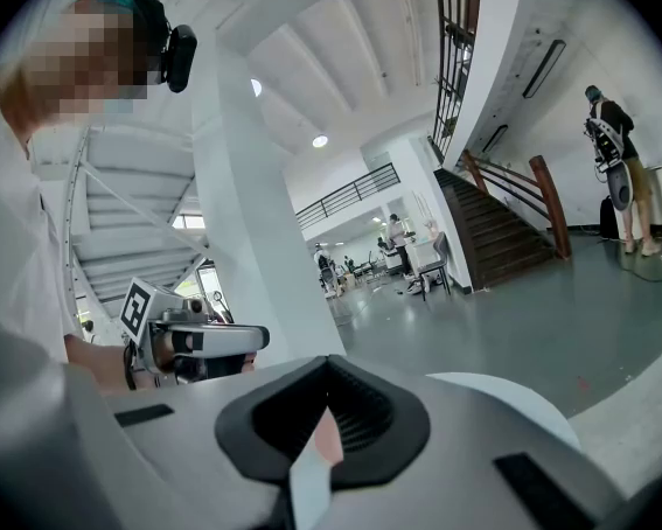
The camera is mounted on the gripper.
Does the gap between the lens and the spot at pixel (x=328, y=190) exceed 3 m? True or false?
True
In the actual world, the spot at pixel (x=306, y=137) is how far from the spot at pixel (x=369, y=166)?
2.59 m
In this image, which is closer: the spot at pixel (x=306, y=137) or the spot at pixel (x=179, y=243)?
The spot at pixel (x=179, y=243)
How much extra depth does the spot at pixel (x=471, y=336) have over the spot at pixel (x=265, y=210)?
0.60 m
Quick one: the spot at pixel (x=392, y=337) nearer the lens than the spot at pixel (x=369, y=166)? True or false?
True
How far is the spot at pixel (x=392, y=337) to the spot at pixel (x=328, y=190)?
6.14 m
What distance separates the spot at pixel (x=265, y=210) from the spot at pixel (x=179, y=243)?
0.45 m
